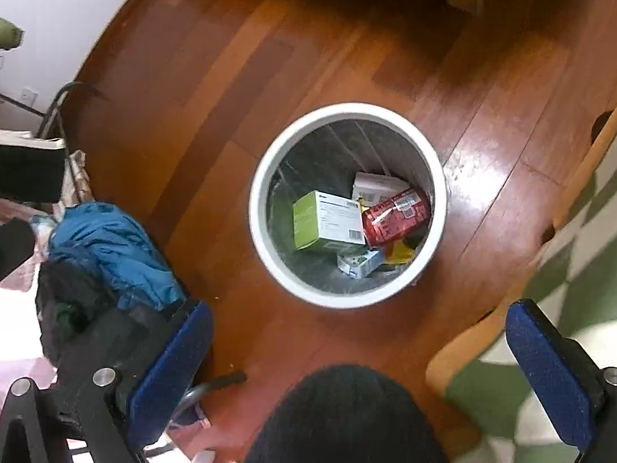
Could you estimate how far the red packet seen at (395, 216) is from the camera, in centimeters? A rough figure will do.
The camera is 51 cm from the red packet seen at (395, 216).

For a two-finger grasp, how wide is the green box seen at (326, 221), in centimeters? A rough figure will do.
About 10 cm across.

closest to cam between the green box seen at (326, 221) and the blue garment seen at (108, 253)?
The green box is closest.

